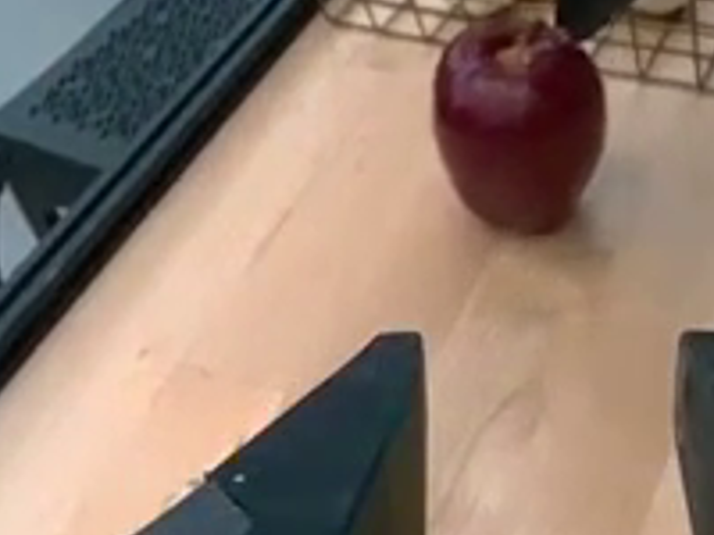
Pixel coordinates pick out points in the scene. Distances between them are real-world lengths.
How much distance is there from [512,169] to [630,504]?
0.467 ft

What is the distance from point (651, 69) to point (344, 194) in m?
0.159

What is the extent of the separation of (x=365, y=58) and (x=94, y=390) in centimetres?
22.6

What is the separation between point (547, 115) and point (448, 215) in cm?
7.4

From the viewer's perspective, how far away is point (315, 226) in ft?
1.659

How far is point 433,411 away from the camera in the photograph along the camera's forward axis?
1.397ft

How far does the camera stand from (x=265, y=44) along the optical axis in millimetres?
592

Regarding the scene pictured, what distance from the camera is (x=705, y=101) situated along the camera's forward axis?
0.518m

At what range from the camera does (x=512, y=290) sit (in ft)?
1.508

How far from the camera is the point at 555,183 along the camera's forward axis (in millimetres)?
463

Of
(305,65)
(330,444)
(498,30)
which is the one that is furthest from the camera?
(305,65)

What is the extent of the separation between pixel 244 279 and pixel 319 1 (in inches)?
8.00

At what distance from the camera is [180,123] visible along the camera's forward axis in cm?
54.7

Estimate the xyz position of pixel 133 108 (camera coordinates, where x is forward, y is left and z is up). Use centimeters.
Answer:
(107.2, 20.1, 14.7)

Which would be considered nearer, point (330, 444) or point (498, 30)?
point (330, 444)

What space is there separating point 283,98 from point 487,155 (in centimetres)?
15.4

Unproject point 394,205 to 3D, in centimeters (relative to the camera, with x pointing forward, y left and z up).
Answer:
(50.6, -1.7, 2.8)

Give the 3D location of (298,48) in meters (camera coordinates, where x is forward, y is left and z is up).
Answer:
(0.604, 0.030, 0.115)

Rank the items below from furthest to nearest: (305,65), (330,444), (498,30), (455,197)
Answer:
(305,65), (455,197), (498,30), (330,444)

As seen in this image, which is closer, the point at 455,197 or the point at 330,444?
the point at 330,444

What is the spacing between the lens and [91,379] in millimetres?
466

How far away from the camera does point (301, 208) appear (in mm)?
517
